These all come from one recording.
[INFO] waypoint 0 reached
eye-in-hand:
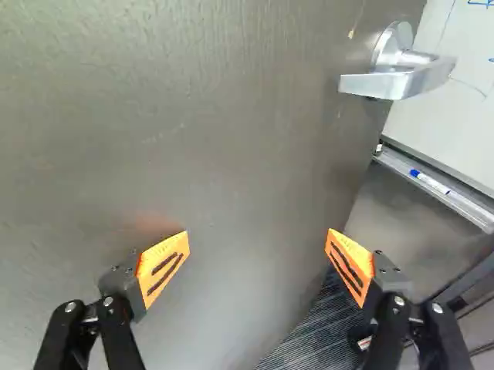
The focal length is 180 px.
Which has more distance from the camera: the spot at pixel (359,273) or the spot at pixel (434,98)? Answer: The spot at pixel (434,98).
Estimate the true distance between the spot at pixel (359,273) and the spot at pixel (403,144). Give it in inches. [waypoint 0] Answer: 27.7 inches.
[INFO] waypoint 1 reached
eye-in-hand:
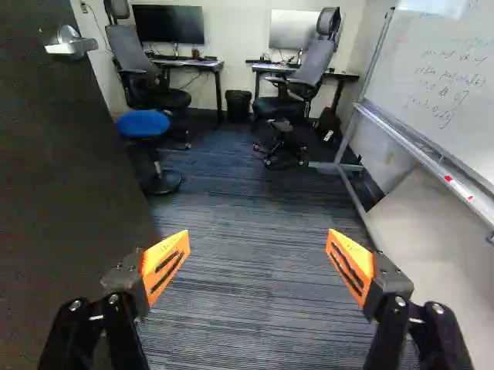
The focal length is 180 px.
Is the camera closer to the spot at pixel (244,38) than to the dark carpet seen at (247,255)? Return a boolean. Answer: False
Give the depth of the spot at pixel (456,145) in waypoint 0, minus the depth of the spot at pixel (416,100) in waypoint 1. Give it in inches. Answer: -15.3 inches.
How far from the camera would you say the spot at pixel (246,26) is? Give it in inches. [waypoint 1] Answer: 88.4 inches.
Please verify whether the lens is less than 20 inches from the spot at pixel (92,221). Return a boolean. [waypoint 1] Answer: False
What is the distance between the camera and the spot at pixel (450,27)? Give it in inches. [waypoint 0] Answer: 17.3 inches.
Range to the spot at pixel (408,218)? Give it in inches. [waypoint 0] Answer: 31.7 inches.
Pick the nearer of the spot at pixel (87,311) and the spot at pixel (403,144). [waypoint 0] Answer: The spot at pixel (87,311).
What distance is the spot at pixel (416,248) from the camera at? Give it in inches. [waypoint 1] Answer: 37.2 inches.
